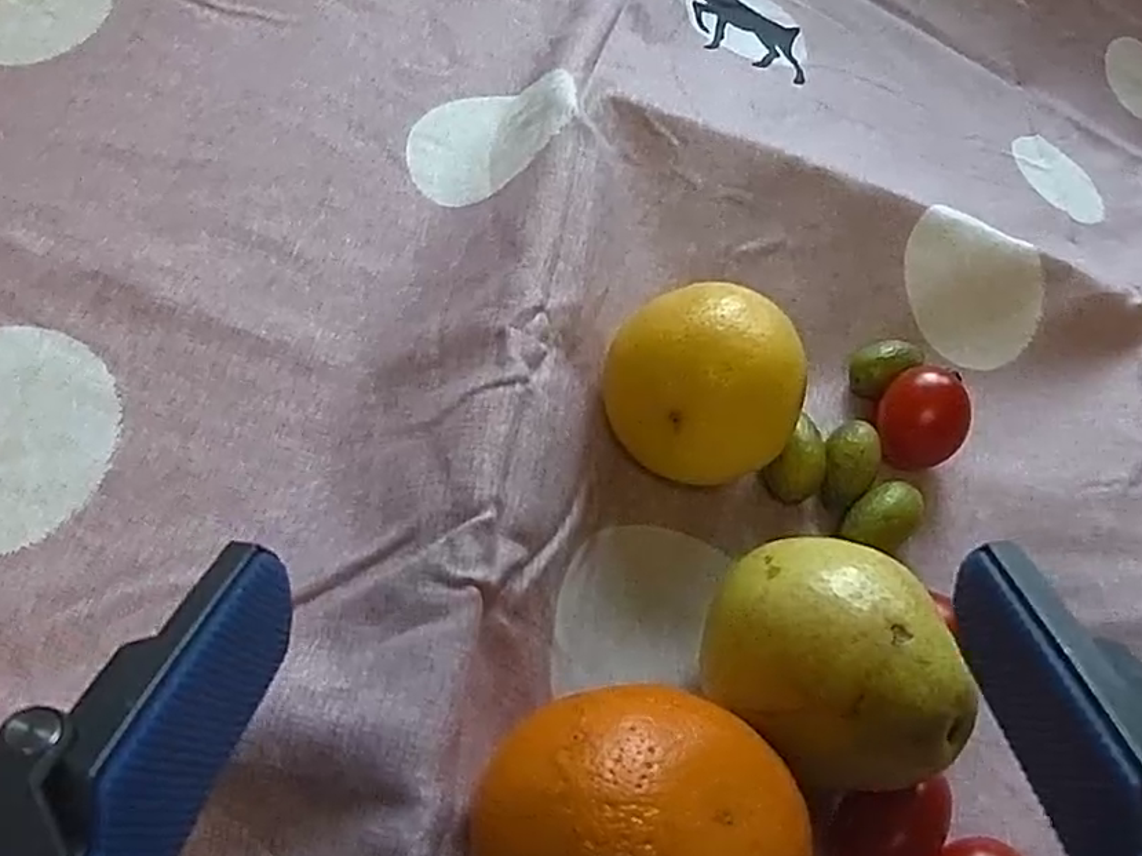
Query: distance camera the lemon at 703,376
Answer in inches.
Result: That's 7.8 in.
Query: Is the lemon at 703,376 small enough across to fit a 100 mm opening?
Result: Yes
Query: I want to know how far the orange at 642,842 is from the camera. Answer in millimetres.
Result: It's about 114 mm away.
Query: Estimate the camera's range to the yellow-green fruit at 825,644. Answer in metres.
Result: 0.153 m.
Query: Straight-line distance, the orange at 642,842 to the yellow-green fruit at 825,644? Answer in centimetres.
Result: Somewhere around 5.6 cm.
